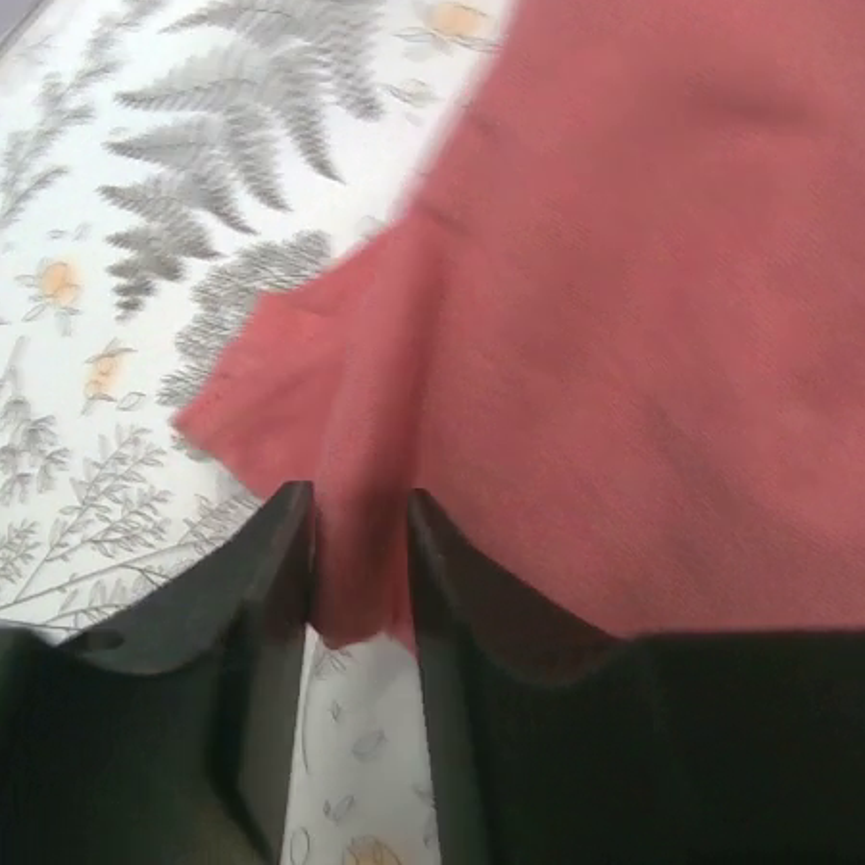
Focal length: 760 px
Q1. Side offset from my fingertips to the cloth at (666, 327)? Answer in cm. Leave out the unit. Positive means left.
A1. -6.6

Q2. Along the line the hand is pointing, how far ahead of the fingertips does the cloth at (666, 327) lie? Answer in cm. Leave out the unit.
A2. 3.4

